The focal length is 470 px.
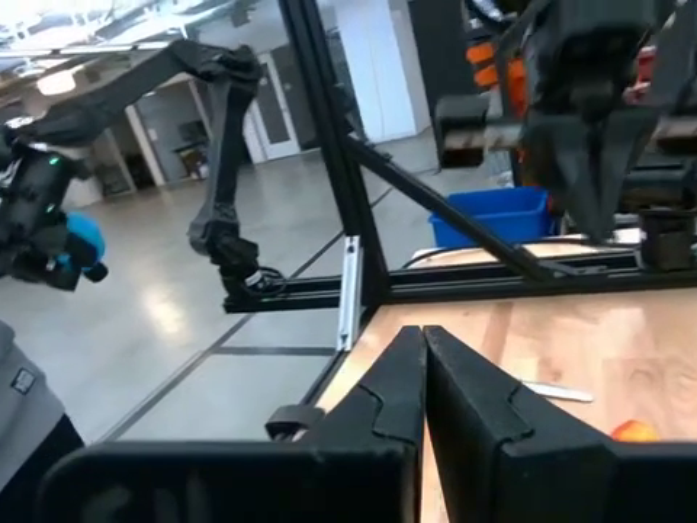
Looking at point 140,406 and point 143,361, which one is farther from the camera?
point 143,361

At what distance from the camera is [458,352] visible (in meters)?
0.088

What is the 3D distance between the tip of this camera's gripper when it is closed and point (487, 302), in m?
0.499

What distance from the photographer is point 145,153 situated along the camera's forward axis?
16.697ft

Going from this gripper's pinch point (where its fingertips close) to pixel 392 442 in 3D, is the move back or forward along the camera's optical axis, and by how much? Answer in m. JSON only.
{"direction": "back", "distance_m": 0.053}

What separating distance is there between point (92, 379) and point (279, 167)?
314.7 cm

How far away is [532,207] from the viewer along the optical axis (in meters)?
2.171

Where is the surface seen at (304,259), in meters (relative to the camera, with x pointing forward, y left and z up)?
(3.141, 0.290, 0.014)

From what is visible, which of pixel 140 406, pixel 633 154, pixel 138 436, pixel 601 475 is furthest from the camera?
pixel 140 406

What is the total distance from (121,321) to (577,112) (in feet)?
11.672

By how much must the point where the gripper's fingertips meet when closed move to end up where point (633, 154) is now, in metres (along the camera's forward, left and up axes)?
(0.155, -0.150, 0.082)

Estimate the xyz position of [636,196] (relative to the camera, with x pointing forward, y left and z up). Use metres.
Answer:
(0.473, -0.303, 0.068)

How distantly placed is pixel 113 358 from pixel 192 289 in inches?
34.00

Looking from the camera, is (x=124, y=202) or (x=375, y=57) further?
(x=124, y=202)

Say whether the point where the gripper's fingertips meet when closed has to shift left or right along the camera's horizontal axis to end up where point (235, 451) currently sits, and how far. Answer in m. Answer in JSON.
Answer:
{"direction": "left", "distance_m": 0.025}

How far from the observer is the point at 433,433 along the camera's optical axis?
89mm

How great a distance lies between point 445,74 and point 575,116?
3.507 meters

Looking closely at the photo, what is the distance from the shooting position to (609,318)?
480 mm

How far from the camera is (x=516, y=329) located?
51.3 cm

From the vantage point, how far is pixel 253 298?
2.469ft

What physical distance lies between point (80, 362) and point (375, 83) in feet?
12.189

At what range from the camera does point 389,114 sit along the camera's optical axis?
195.68 inches

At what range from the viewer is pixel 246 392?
6.792 feet

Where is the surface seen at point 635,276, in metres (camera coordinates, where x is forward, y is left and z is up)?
(0.506, -0.323, -0.017)

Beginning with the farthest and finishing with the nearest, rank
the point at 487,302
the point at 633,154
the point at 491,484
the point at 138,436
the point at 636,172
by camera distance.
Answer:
the point at 138,436
the point at 487,302
the point at 636,172
the point at 633,154
the point at 491,484

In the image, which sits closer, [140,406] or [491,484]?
[491,484]

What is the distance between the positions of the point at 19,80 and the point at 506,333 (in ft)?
19.541
